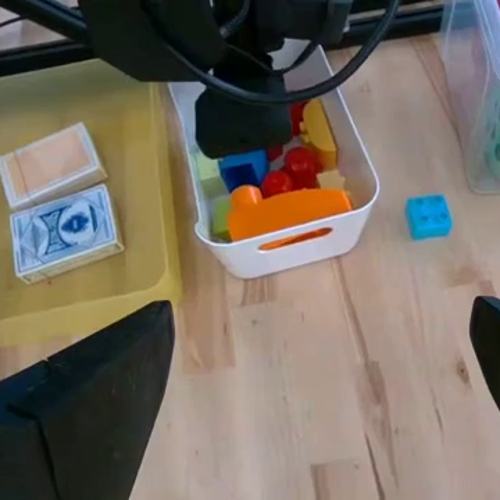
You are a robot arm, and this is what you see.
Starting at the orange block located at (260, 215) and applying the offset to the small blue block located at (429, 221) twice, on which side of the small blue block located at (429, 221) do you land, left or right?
right
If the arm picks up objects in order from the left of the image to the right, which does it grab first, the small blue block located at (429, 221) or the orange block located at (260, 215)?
the orange block
